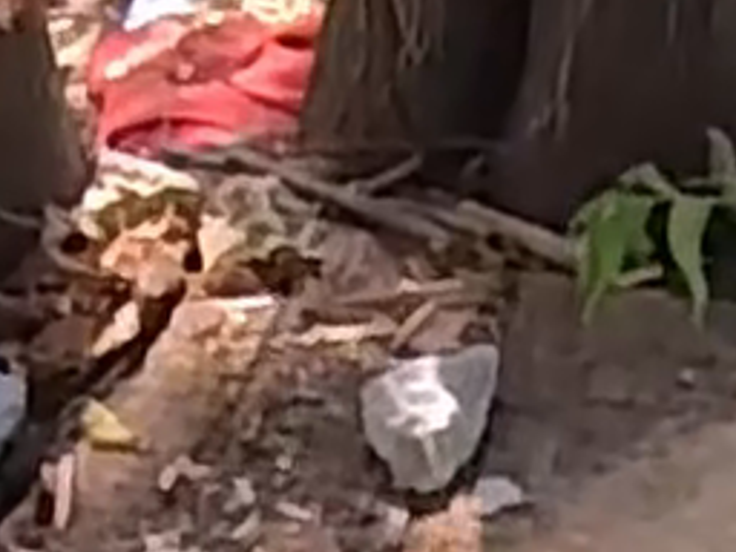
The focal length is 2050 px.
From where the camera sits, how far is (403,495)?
68.5 cm

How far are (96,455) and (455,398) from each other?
0.443 feet

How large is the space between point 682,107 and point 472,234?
0.09 meters

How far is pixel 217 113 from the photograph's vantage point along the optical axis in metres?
1.05

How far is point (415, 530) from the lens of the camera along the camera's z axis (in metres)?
0.67

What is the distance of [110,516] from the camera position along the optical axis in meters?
0.71

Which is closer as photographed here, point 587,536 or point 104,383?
point 587,536

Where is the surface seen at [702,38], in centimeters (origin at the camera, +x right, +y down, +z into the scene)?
(11.0, -7.8, 70.7)

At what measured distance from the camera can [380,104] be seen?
0.79 meters

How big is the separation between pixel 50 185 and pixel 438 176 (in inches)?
5.92

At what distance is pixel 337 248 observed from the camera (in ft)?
2.51

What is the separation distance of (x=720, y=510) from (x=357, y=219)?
0.19 metres

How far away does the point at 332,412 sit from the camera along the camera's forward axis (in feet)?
2.35

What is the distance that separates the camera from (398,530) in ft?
2.21

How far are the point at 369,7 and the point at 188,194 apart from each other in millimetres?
99

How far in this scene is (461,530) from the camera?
0.67 m

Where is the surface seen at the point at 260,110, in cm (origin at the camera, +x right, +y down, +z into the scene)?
(-5.6, -8.5, 105.9)

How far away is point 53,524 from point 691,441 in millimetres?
221

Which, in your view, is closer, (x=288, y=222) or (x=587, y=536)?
(x=587, y=536)

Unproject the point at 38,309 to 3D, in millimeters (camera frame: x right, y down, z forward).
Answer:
(-125, 12, 770)
